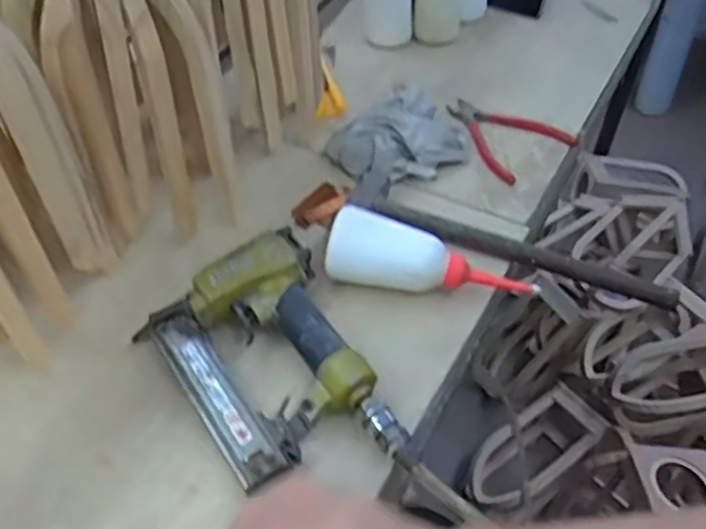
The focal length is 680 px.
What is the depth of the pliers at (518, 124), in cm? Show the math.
Opposite edges: (446, 107), (577, 144)
Real size parallel to the image plane ≈ 15.4 cm
Size in pixels = √((577 − 446)² + (144 − 107)²) = 136 px
Depth = focal length × real size / size in pixels = 680 × 15.4 / 136 = 77.0 cm
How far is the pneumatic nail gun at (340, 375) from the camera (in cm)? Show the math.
Opposite edges: (270, 231), (391, 455)
Real size parallel to the image plane ≈ 19.6 cm
Size in pixels = √((391 − 270)² + (455 − 231)²) = 255 px
Depth = focal length × real size / size in pixels = 680 × 19.6 / 255 = 52.3 cm
